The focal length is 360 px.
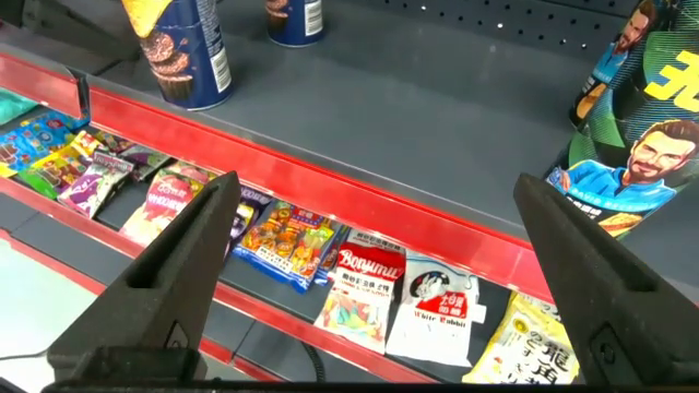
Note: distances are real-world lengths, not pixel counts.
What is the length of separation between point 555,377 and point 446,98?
495 millimetres

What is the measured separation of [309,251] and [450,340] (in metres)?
0.290

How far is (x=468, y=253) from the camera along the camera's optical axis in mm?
274

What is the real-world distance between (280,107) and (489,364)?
0.519 metres

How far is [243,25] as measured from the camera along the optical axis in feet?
1.446

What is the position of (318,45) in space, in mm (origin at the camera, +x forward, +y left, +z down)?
(419, 35, -176)

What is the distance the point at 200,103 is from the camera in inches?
12.50

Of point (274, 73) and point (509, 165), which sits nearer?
point (509, 165)

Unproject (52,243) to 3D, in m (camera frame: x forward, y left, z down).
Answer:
(1.156, 0.948, 0.151)

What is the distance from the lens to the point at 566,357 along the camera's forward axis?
23.38 inches

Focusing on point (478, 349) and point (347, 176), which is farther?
point (478, 349)

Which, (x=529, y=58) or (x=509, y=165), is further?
(x=529, y=58)

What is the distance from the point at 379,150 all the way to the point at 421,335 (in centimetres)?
41.5

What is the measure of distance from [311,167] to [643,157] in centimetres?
21.3

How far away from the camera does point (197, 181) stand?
30.28 inches

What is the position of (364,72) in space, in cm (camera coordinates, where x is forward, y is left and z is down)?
(38.5, -1.7, -13.3)

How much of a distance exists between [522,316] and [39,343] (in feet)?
4.283

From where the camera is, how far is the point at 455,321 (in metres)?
0.609

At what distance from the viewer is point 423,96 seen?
1.191 feet

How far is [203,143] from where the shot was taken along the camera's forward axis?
1.048ft

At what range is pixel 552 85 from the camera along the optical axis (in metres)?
0.391

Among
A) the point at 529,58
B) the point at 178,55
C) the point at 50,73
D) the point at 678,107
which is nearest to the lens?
the point at 678,107

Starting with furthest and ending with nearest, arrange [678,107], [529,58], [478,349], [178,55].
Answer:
[478,349]
[529,58]
[178,55]
[678,107]
